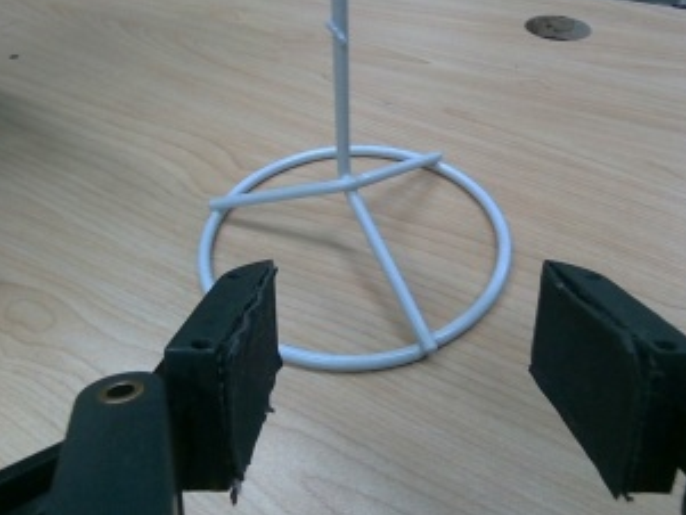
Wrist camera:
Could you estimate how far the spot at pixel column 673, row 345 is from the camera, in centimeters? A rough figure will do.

about 7 cm

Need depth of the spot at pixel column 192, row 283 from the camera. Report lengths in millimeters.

about 210 mm

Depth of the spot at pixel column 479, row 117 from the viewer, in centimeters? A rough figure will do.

about 29 cm

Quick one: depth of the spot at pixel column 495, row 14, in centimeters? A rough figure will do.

about 39 cm

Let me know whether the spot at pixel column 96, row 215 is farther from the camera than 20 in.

no

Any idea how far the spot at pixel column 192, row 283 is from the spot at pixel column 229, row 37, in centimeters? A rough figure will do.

about 25 cm

